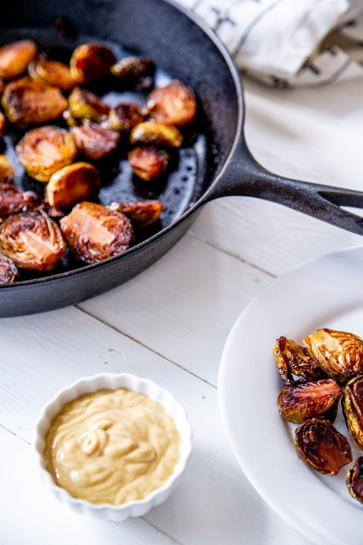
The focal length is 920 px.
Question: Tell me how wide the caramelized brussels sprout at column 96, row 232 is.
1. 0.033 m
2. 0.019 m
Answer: 1

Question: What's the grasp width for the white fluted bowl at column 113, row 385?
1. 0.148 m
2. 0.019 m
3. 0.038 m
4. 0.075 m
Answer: 4

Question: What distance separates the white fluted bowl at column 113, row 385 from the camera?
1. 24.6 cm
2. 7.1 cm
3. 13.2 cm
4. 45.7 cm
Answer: 4

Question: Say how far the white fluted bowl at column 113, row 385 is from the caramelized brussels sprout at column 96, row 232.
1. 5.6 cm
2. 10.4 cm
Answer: 2

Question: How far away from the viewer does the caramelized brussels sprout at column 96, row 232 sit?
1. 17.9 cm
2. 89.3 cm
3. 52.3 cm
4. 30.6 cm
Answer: 3

